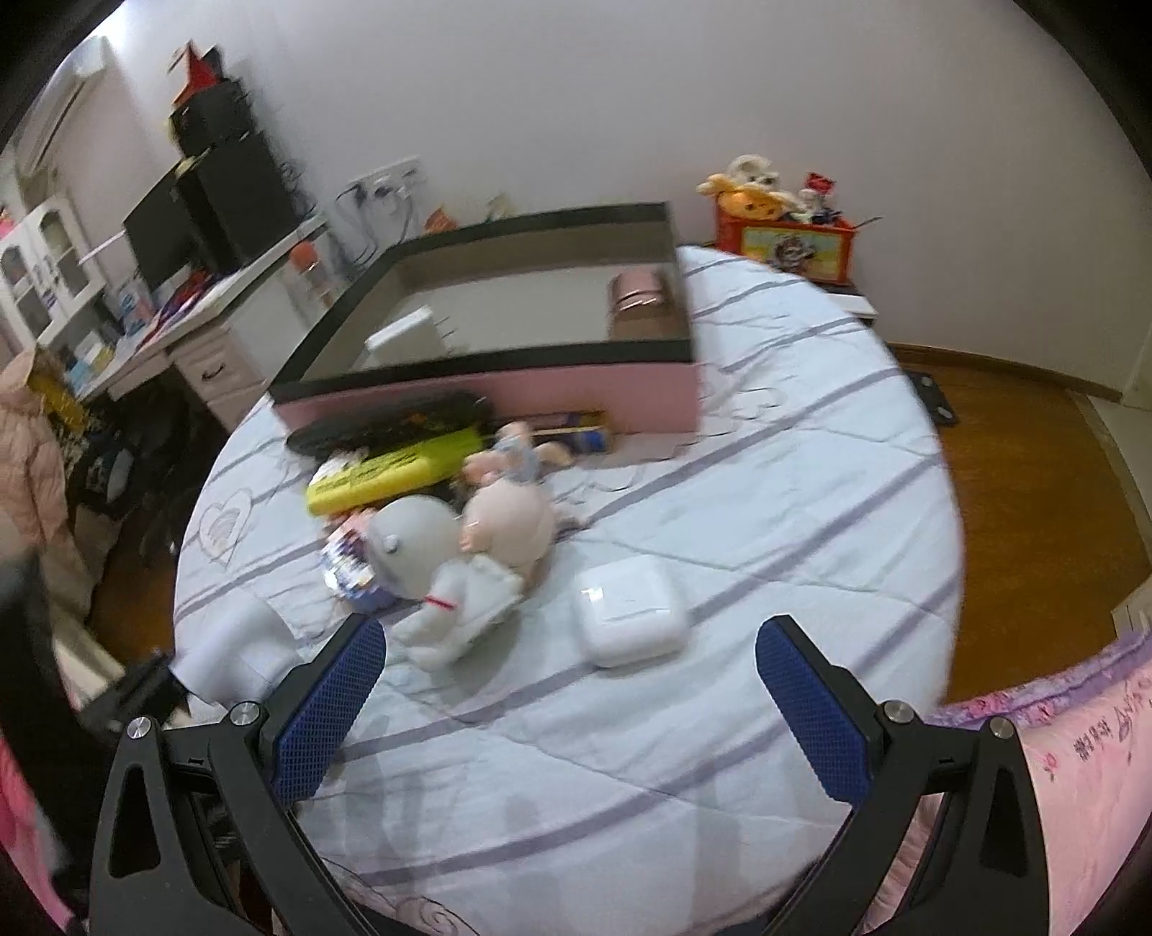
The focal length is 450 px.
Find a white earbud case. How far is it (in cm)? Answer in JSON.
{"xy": [631, 613], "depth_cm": 16.4}
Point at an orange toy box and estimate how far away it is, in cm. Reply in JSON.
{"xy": [785, 238], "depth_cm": 80.6}
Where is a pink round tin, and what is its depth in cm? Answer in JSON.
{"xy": [638, 296], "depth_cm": 24.8}
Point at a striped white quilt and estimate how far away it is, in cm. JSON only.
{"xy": [721, 505], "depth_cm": 20.4}
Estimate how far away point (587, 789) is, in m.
0.14
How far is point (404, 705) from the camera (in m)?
0.17
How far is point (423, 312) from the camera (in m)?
0.29
